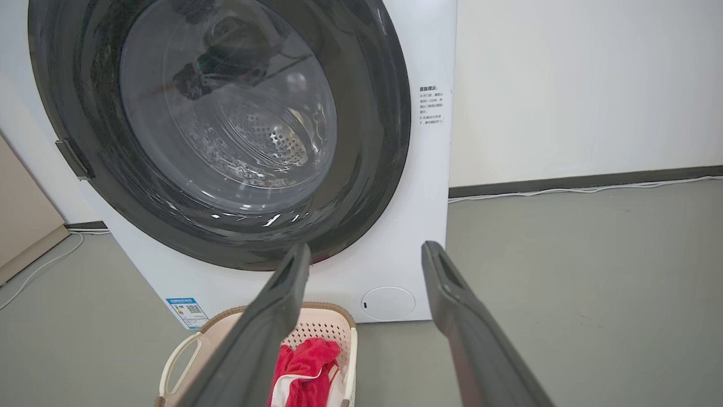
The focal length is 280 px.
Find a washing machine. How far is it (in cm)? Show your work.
Position in the image: (249, 113)
Edges: (68, 164), (448, 164)
Size in pixels = 448 - 68 = 380 px
Real size ≈ 57.6 cm
Distance from the camera = focal length × real size / size in pixels = 280 × 57.6 / 380 = 42.4 cm
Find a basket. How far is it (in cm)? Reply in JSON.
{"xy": [325, 323], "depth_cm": 55.0}
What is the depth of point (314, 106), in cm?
40.5
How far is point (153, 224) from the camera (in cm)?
48.0
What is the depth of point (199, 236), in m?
0.488
